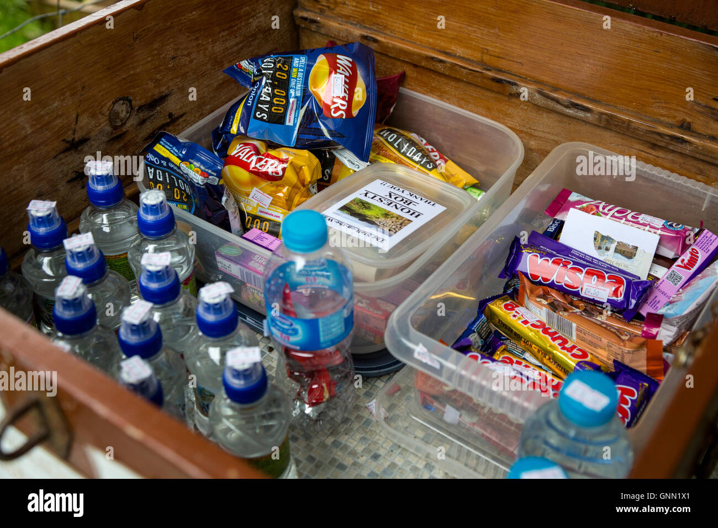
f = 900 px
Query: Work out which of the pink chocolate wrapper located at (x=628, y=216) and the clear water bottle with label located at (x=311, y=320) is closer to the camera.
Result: The clear water bottle with label is closest.
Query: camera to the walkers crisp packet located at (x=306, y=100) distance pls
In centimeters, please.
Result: Roughly 85.8 centimeters from the viewpoint.
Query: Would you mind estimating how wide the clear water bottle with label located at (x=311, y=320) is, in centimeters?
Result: Approximately 6.7 centimeters.
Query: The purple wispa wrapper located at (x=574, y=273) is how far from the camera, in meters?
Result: Close to 0.786 meters.
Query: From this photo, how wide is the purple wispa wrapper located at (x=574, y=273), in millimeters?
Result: Roughly 38 millimeters.
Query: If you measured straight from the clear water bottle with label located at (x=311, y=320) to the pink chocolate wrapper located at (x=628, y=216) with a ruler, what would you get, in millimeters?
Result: It comes to 337 millimeters.
